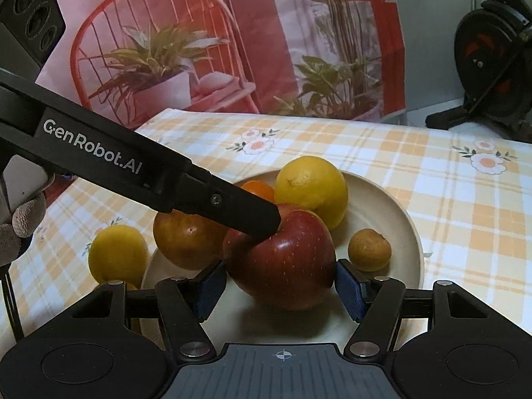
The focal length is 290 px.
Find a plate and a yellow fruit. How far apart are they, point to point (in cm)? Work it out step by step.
Plate: at (238, 320), depth ≈ 18.2 cm
Yellow fruit: at (311, 182), depth ≈ 19.0 cm
Difference across the image ≈ 10.5 cm
Depth difference = 19.0 − 18.2 = 0.8 cm
Distance = √(difference across the image² + depth difference²) = √(10.5² + 0.8²) = 10.5 cm
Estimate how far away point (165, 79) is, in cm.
59.7
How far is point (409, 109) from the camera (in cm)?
124.6
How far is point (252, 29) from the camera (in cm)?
61.4
